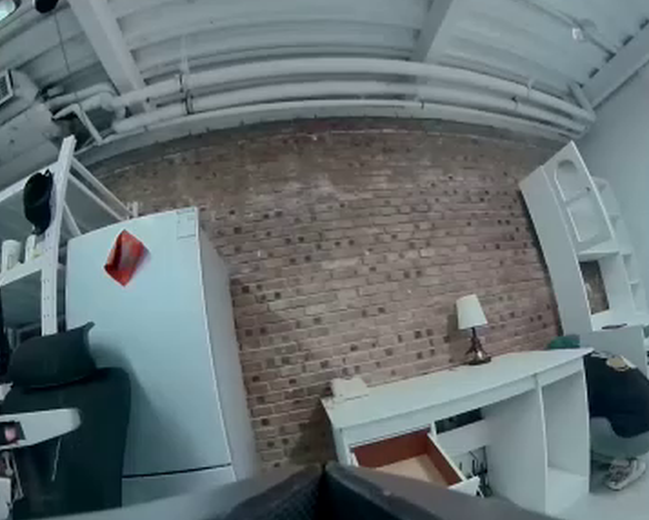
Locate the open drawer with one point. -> (406, 457)
